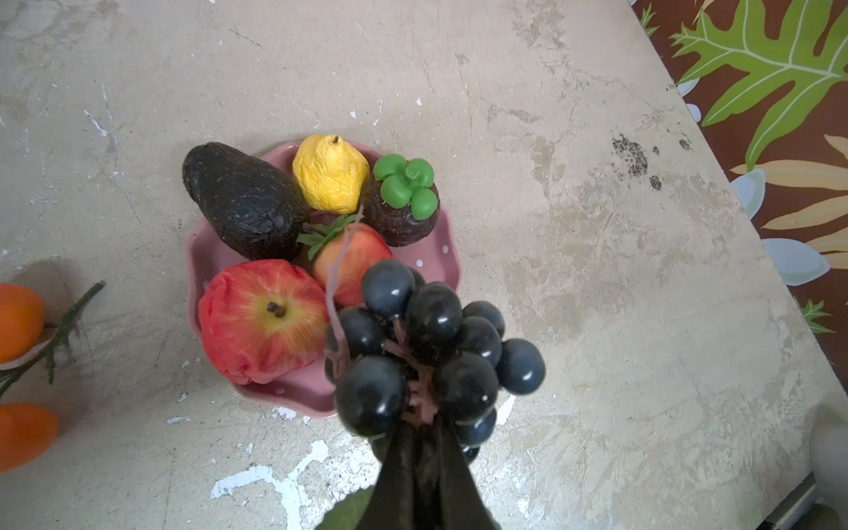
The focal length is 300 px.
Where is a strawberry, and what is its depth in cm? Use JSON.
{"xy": [369, 251], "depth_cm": 18.5}
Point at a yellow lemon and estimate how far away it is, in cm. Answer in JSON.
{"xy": [331, 168], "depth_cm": 20.1}
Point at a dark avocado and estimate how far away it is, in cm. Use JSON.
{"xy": [251, 201], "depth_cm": 17.8}
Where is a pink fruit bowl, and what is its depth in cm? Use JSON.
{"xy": [301, 391], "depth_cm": 20.3}
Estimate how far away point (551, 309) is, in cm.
28.6
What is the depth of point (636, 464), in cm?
26.7
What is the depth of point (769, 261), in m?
0.388
